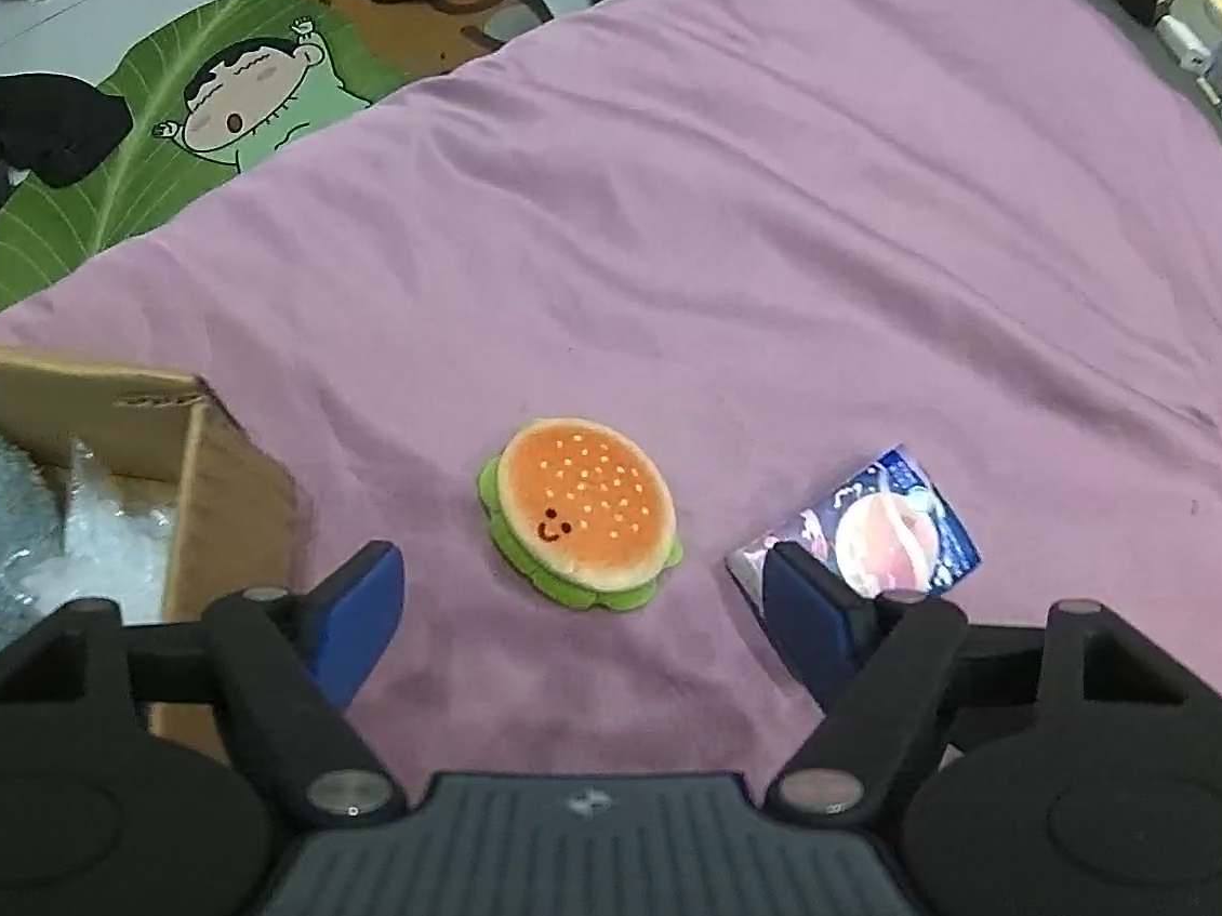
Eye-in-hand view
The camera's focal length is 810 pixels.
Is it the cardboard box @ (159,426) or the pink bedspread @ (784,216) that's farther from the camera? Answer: the pink bedspread
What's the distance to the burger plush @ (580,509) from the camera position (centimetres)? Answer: 23.0 centimetres
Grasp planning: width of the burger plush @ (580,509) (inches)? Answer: 2.4 inches
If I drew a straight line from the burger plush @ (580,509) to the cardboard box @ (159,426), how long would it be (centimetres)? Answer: 11.9 centimetres
